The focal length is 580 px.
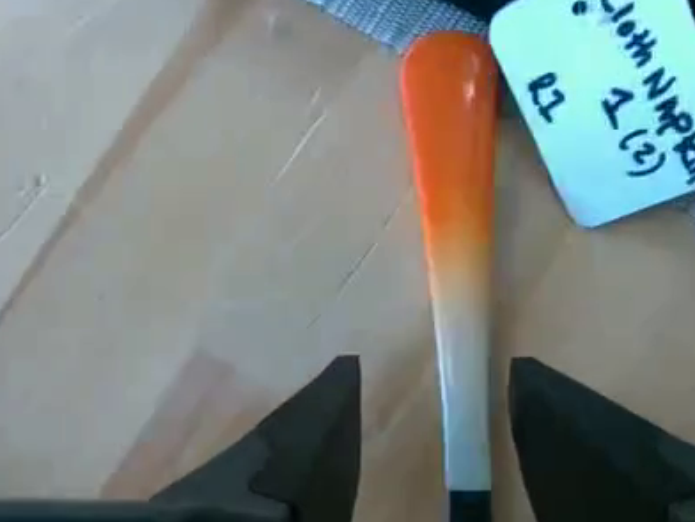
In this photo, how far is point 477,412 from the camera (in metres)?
0.115

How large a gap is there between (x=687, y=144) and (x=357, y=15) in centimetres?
8.1

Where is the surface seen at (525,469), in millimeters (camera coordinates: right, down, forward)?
(30, 35, 93)

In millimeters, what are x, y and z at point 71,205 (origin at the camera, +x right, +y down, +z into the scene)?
(-66, -13, 142)

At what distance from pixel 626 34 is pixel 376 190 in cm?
6.0

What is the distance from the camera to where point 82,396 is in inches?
5.22

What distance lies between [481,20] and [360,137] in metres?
0.040

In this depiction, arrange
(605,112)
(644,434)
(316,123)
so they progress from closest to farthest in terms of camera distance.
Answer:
(644,434) < (605,112) < (316,123)

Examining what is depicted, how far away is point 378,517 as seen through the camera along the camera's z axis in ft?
0.388

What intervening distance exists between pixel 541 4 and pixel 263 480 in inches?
4.03

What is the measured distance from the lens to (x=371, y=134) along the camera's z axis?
13.6 centimetres

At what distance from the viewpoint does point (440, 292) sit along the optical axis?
120 millimetres

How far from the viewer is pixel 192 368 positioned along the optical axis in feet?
0.427

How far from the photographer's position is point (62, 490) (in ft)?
0.422

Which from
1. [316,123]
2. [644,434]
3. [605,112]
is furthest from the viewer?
[316,123]

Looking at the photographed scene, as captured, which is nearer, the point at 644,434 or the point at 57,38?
the point at 644,434

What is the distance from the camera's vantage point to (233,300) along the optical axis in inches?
5.20

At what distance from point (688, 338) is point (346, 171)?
0.083 metres

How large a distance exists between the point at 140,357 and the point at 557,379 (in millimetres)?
91

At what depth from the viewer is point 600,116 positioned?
114mm

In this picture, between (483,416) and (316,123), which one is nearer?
(483,416)

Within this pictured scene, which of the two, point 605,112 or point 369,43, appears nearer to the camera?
point 605,112

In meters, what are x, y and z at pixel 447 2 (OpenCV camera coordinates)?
(0.024, -0.062, 0.138)
